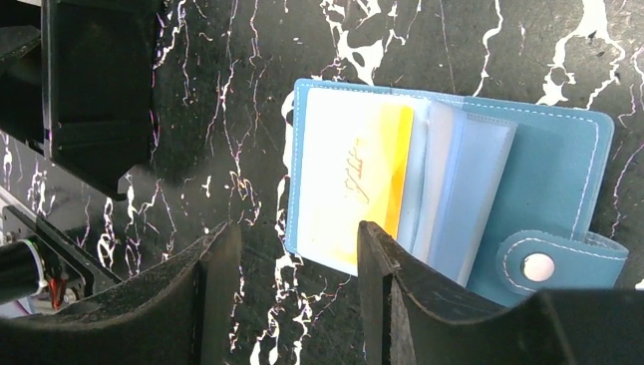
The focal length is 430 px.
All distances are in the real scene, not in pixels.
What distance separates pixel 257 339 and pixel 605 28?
0.887ft

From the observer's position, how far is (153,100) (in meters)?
0.330

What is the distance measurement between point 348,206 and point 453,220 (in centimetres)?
5.3

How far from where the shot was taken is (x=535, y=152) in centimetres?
18.2

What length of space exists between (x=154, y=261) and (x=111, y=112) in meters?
0.133

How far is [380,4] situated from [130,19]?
0.181m

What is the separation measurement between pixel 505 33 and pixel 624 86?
0.050m

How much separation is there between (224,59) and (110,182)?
12.9 cm

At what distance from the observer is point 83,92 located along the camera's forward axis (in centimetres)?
27.8

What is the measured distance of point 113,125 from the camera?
0.304m

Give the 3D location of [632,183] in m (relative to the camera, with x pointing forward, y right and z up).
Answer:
(0.167, 0.121, -0.001)

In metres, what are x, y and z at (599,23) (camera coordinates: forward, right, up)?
(0.165, 0.107, 0.061)

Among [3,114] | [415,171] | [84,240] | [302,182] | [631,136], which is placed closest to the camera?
[631,136]

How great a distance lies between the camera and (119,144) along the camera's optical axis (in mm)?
314

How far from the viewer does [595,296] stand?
3.4 centimetres

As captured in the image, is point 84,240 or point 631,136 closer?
point 631,136

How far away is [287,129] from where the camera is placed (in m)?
0.260

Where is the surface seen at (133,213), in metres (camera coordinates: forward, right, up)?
(0.372, -0.164, -0.027)

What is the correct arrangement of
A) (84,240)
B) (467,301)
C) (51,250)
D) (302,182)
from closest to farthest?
(467,301)
(302,182)
(84,240)
(51,250)

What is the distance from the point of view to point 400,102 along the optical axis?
20.2 centimetres

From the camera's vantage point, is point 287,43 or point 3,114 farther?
point 3,114

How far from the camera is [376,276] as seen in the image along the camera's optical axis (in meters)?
0.100

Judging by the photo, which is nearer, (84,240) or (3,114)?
(3,114)
